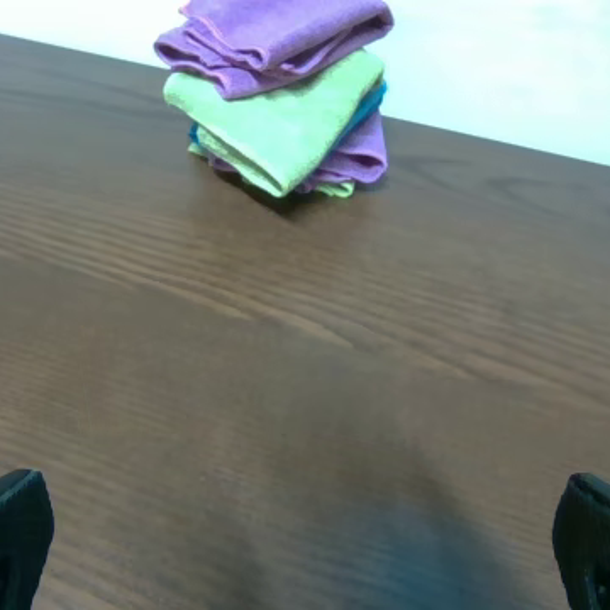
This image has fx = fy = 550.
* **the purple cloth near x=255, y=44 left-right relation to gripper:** left
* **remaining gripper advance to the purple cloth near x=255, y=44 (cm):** 33
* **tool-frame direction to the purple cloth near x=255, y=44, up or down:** up
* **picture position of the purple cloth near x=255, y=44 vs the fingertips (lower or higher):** higher
